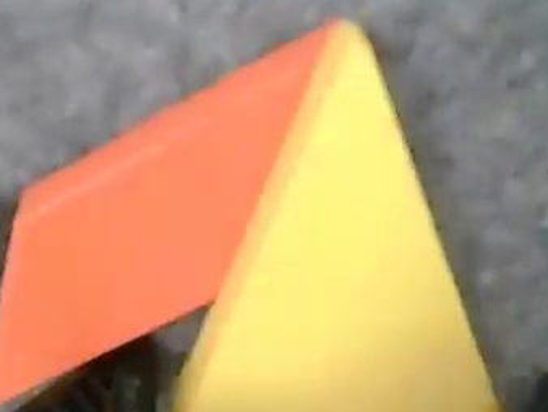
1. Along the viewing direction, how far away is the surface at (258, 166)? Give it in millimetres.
96 mm
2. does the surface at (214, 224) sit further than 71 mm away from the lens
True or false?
True
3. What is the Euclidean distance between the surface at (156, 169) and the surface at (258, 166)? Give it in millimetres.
13 mm
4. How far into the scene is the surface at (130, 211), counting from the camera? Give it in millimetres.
96 mm
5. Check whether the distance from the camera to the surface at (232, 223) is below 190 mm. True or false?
True
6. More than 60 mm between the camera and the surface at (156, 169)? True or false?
True
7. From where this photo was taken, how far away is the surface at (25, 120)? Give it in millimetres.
95 mm
